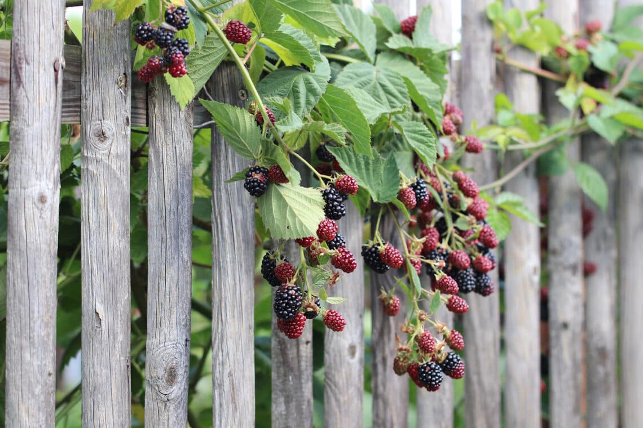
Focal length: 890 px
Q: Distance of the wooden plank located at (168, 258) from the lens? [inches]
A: The camera is 27.6 in from the wooden plank located at (168, 258).
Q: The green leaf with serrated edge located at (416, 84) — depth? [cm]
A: Its depth is about 80.1 cm.
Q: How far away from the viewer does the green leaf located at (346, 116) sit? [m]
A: It's about 0.683 m away.
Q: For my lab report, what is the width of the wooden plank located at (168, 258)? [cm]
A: I'd say 3.3 cm.
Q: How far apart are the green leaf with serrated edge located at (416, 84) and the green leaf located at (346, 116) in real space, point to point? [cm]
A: Around 14.1 cm.
